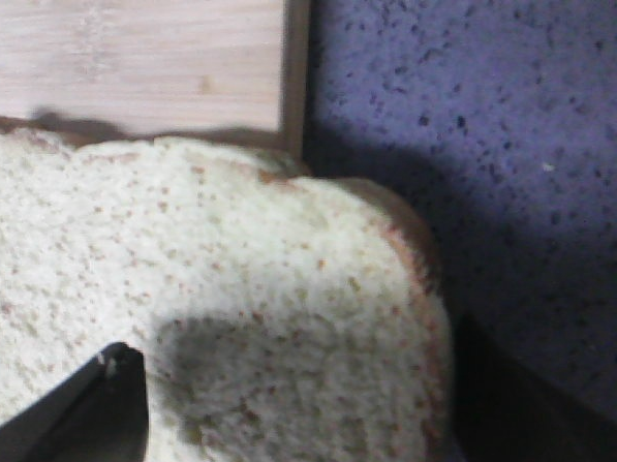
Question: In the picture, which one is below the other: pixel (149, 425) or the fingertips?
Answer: Pixel (149, 425) appears below the fingertips in the picture.

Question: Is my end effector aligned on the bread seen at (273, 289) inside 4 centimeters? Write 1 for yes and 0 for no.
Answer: 1

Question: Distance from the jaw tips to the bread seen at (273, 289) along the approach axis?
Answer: Close to 0.005 meters.

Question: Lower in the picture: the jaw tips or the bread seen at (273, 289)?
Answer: In the picture, the jaw tips appear lower than the bread seen at (273, 289).

